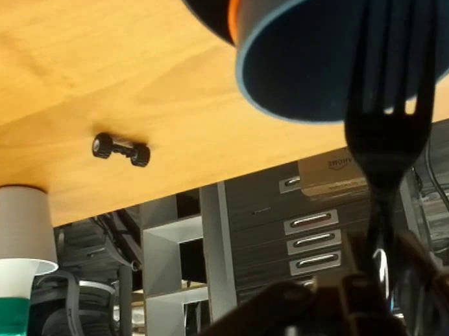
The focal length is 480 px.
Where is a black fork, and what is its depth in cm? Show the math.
Pixel: (385, 134)
Edges: (345, 136), (423, 148)
Span in pixels = sqrt((423 - 345)**2 + (148 - 136)**2) = 79 px
Physical span ~ 2.6 cm
Distance from the camera = focal length * physical span / span in pixels = 480 * 2.6 / 79 = 15.8 cm
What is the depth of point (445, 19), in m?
0.154
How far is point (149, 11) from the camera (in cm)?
29.1
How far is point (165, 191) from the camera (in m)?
0.567
